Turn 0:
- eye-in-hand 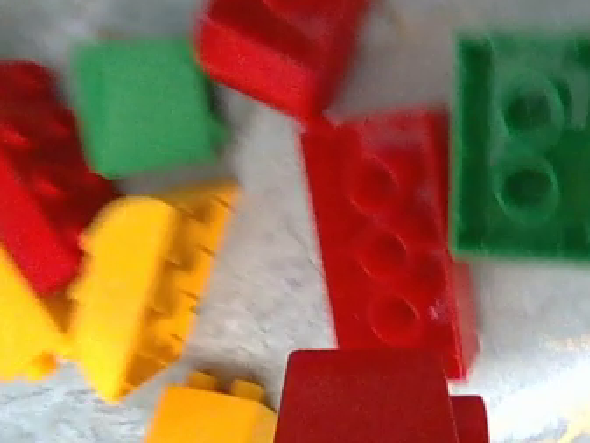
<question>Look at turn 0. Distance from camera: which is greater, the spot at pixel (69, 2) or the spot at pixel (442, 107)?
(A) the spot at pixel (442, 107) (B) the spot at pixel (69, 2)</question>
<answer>(B) the spot at pixel (69, 2)</answer>
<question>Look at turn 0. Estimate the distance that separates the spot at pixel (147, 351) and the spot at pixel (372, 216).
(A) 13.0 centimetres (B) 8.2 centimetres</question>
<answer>(B) 8.2 centimetres</answer>
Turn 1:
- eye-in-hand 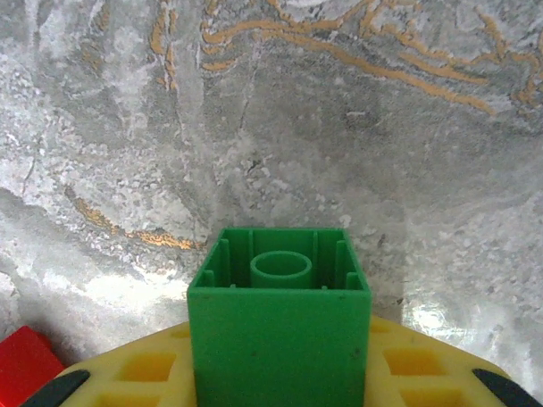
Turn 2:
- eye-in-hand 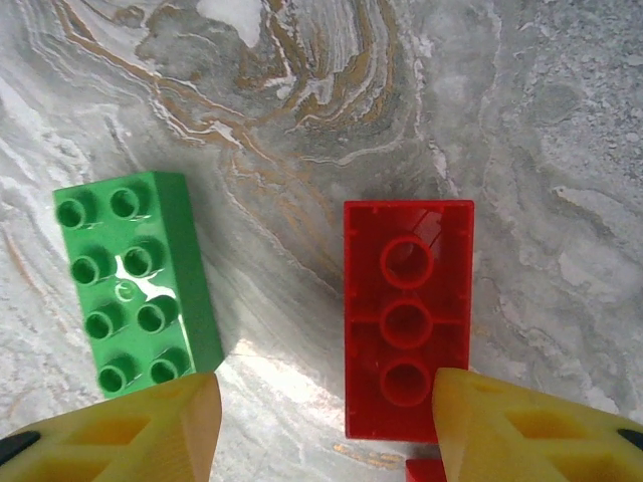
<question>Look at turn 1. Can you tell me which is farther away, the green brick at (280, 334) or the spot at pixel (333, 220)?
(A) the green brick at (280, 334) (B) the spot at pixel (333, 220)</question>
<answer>(B) the spot at pixel (333, 220)</answer>
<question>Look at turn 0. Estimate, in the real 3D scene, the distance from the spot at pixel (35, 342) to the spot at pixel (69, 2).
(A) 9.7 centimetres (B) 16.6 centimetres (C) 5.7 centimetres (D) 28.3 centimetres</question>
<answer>(A) 9.7 centimetres</answer>
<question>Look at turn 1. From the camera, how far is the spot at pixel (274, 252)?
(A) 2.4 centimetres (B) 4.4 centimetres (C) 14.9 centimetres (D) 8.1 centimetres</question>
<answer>(D) 8.1 centimetres</answer>
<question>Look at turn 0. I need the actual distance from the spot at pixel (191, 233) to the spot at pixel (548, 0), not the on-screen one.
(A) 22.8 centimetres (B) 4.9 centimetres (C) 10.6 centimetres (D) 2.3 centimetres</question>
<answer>(C) 10.6 centimetres</answer>
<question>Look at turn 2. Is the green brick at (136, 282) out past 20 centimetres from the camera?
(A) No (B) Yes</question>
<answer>(A) No</answer>
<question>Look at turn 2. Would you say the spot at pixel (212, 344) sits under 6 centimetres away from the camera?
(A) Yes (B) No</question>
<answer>(B) No</answer>
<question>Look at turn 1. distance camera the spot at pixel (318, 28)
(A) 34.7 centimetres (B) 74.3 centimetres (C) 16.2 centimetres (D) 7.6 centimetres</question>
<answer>(D) 7.6 centimetres</answer>
